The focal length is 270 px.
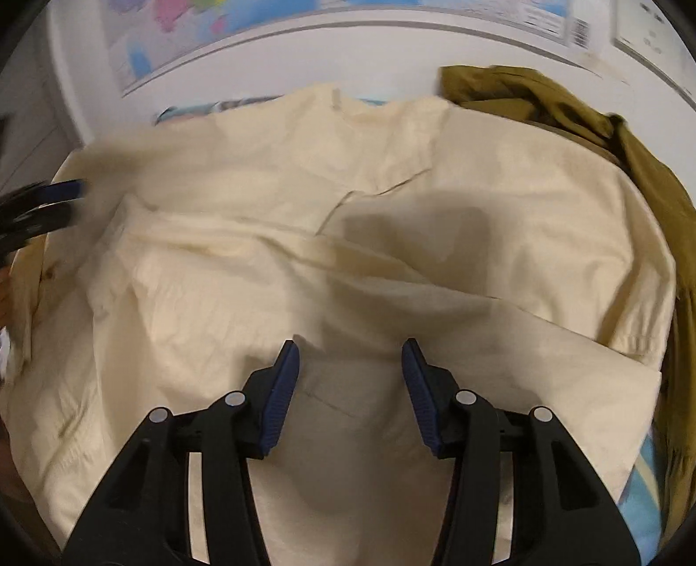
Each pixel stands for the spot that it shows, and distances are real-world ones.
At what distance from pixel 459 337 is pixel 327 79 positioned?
30.4cm

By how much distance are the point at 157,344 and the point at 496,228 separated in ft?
0.781

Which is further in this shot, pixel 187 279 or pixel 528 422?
pixel 187 279

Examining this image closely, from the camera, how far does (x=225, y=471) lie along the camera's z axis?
53mm

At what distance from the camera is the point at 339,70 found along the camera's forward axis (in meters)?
0.238

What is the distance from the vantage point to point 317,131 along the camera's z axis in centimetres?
26.0

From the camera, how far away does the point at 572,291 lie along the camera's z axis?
13.3 cm

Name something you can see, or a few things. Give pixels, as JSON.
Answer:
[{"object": "big cream shirt", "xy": [349, 225]}, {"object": "brown jacket", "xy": [591, 123]}]

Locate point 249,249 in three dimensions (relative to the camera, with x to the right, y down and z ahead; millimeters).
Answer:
(-59, -20, 155)

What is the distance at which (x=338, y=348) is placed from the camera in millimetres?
136

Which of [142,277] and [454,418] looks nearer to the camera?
[454,418]

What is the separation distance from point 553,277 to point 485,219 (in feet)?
0.207

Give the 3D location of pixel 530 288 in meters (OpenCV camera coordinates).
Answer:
(0.117, 0.004, 0.145)

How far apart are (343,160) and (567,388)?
0.257m

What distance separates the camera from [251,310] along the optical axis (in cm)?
14.0

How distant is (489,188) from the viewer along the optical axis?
178 mm

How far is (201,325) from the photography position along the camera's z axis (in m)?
0.140

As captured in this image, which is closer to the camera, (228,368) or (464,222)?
(228,368)
